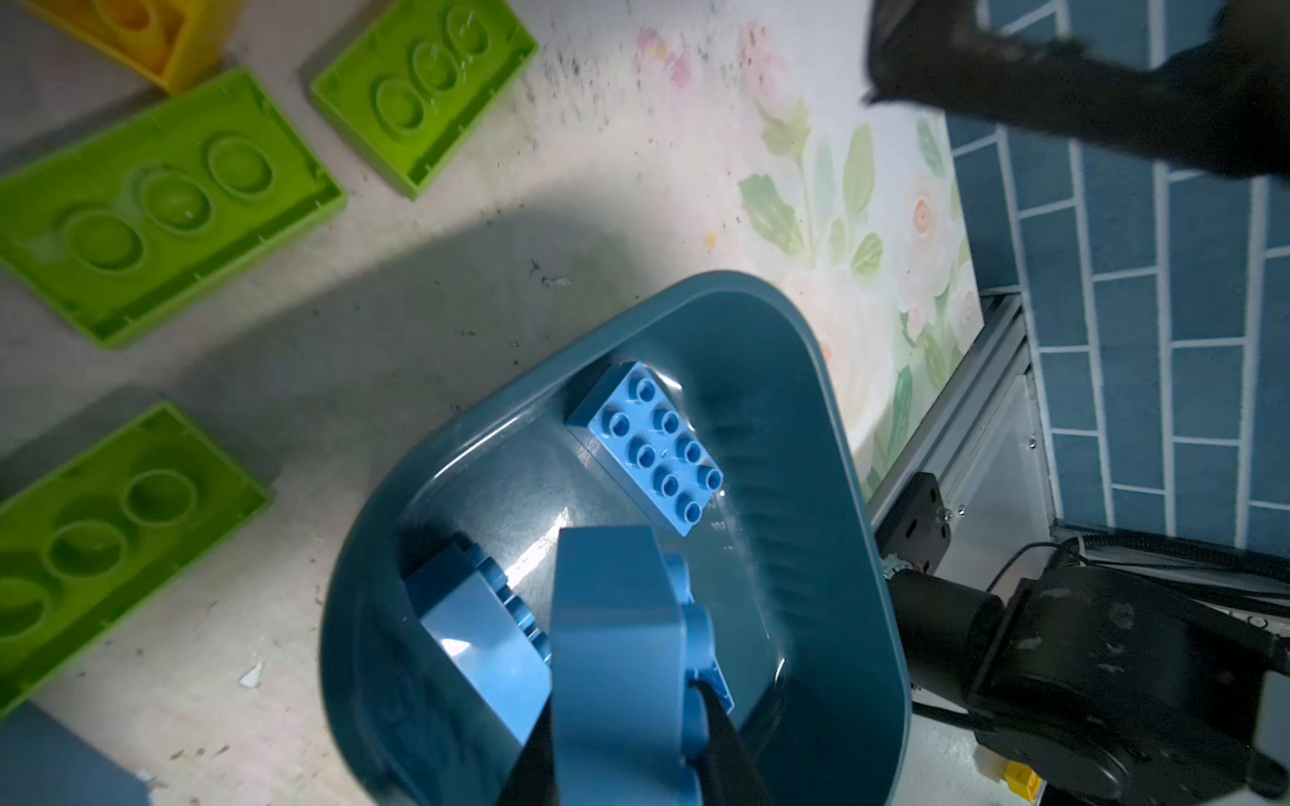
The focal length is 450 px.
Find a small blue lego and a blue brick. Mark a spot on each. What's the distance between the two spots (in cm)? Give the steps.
Small blue lego: pixel (625, 421), depth ≈ 15.5 cm
Blue brick: pixel (1050, 244), depth ≈ 38.6 cm
Gap across the image ≈ 39.1 cm
Depth gap = 38.6 - 15.5 = 23.1 cm
Straight-line distance = sqrt(gap across the image^2 + depth gap^2) = sqrt(39.1^2 + 23.1^2) = 45.4 cm
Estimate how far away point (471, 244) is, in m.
0.150
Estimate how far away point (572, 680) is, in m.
0.066
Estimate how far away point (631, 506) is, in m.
0.184
